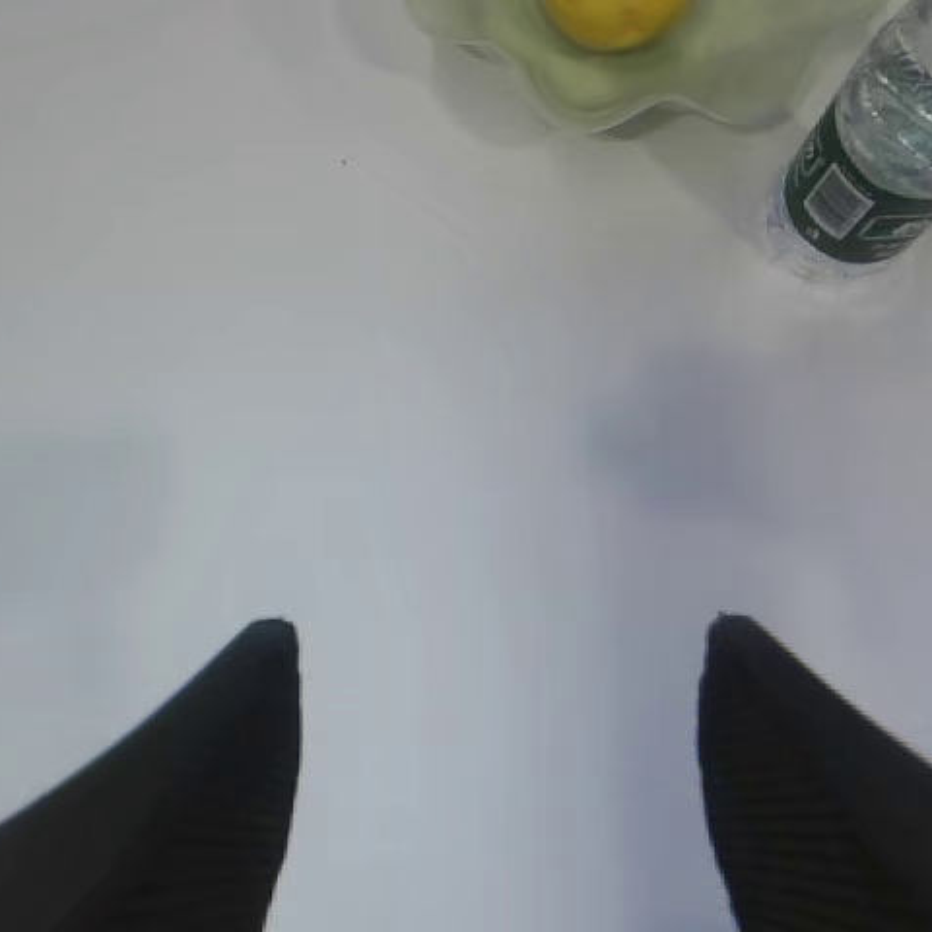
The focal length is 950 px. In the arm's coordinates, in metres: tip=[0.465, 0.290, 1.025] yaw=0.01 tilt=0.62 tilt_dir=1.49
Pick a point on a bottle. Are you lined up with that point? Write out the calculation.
Bottle: at (899, 138)
Going straight down, the gripper lands at: (447, 683)
Error right in the image ≈ 0.143 m
Error up in the image ≈ 0.177 m
Image right, in the arm's axes = (cos(yaw), sin(yaw)) = (cos(0.01), sin(0.01)) = (1.000, 0.010)
Image up, in the arm's axes = (-sin(yaw), cos(yaw)) = (-0.010, 1.000)
Move = error right * image right + error up * image up = 0.143 * (1.000, 0.010) + 0.177 * (-0.010, 1.000) = (0.141, 0.178) m
New position = tip + move = (0.465, 0.290) + (0.141, 0.178) = (0.606, 0.468) m
Length of the move = sqrt(0.141^2 + 0.178^2) = 0.227 m
Lined up (within 0.02 m)? 0.227 >= 0.02, so no
